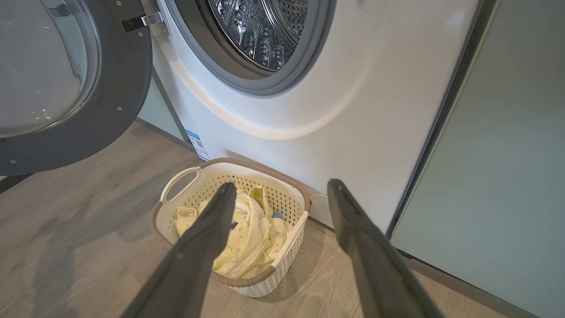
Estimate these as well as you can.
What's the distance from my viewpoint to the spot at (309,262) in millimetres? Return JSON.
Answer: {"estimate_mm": 486}
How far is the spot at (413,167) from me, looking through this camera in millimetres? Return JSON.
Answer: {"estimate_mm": 283}
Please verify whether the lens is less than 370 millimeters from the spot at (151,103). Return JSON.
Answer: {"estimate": false}
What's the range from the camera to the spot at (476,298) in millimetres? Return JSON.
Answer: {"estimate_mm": 397}
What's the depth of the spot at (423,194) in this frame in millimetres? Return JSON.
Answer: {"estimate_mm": 297}
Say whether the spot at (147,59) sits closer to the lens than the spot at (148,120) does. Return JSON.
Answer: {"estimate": true}
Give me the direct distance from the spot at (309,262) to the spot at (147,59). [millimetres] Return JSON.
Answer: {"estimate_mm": 542}
